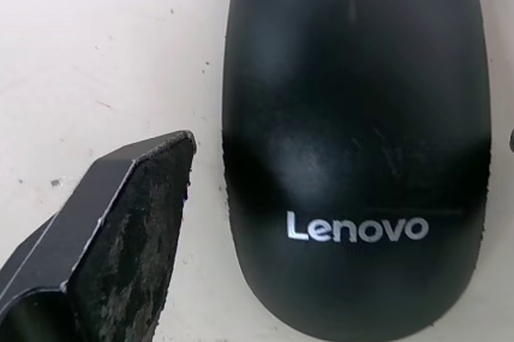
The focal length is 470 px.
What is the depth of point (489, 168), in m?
0.099
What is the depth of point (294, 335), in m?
0.106
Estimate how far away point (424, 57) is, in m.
0.097
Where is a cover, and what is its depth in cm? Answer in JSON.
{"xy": [356, 95], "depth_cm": 9.4}
